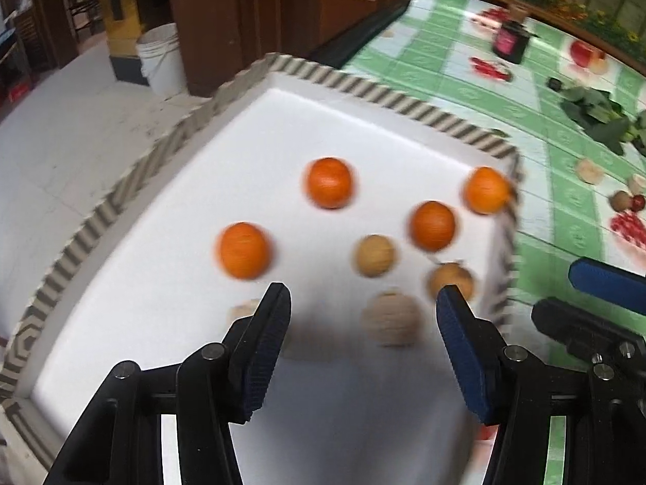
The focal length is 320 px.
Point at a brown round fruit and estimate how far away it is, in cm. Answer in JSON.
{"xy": [433, 224], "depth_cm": 17.8}
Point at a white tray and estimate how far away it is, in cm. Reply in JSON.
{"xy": [353, 452], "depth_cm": 12.2}
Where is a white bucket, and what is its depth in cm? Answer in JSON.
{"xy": [158, 47], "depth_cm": 123.2}
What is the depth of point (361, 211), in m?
0.205
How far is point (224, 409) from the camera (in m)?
0.061
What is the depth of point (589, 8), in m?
0.824
